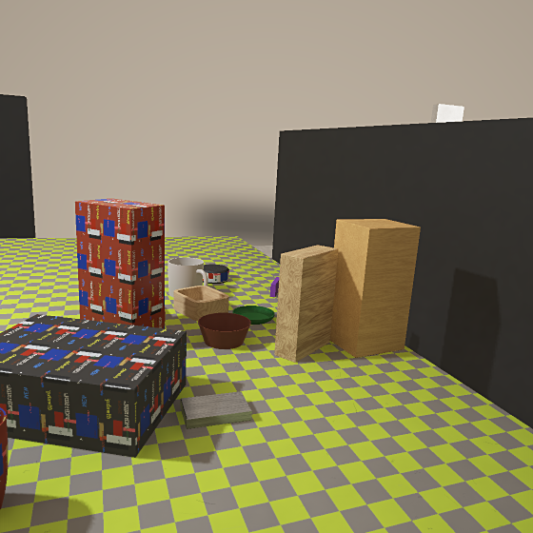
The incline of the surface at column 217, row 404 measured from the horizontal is 0°.
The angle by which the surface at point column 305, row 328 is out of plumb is 0°.
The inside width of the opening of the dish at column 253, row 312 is 0.085 m.
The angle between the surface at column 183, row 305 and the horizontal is 90°.
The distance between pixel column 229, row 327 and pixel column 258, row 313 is 0.132 m.
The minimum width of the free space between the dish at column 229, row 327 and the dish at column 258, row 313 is 0.050 m.
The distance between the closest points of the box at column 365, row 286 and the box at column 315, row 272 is 0.007 m.
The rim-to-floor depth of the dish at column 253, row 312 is 0.013 m.
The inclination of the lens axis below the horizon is 14°.
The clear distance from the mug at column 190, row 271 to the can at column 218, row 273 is 0.066 m.
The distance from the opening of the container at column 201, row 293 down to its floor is 0.032 m.
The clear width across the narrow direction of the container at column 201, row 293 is 0.073 m.
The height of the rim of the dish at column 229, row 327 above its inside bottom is 0.036 m.
